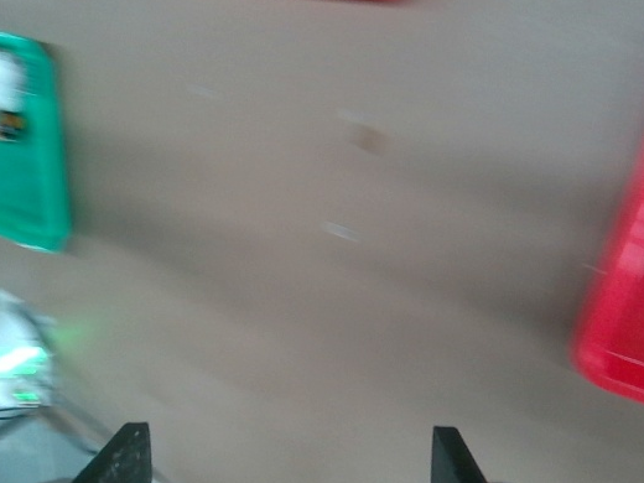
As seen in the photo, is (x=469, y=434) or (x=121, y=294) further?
(x=121, y=294)

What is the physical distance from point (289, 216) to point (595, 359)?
1.196 feet

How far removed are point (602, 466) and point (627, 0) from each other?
1.478 feet

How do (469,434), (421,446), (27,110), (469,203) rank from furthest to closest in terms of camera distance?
(27,110) → (421,446) → (469,434) → (469,203)

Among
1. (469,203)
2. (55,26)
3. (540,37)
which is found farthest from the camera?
(55,26)

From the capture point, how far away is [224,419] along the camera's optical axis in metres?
0.76

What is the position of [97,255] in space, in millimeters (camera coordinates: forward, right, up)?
(791, -370, -24)

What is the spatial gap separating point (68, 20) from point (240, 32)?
11.50 inches

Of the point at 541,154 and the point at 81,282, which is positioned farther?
the point at 81,282

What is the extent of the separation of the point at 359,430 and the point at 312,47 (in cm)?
48.1

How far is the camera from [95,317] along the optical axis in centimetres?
84.1

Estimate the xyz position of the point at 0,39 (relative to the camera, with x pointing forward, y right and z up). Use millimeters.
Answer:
(705, -464, 292)

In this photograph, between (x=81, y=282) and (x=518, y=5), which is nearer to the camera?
(x=518, y=5)

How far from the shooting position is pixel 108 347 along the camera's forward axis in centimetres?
85.1

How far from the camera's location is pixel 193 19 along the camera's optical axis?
0.58 meters

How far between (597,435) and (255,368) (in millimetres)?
438

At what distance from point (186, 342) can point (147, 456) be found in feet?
2.06

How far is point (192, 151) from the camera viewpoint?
63.7 centimetres

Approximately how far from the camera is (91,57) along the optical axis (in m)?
0.68

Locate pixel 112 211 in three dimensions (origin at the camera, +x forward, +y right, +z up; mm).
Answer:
(744, -324, 46)

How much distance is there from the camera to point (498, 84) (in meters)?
0.45

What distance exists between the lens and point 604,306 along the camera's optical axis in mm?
449

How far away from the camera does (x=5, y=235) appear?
33.39 inches
